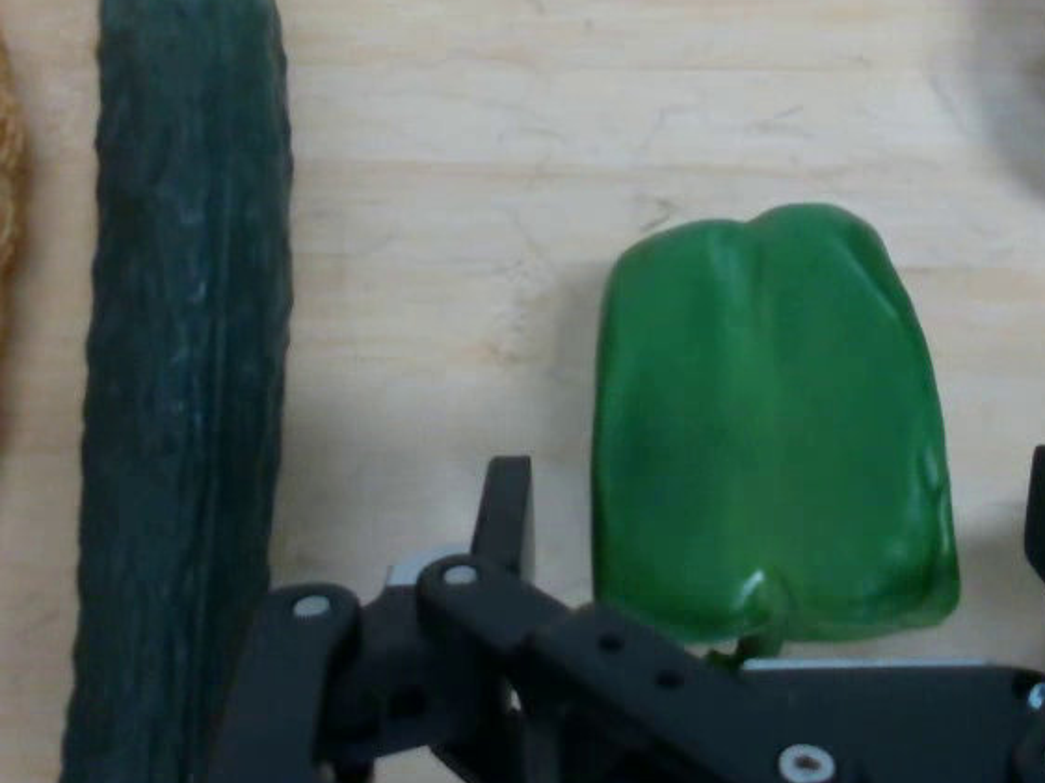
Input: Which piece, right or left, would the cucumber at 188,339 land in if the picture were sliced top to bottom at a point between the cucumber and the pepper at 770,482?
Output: left
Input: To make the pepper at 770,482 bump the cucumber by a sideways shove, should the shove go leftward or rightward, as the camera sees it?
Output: leftward
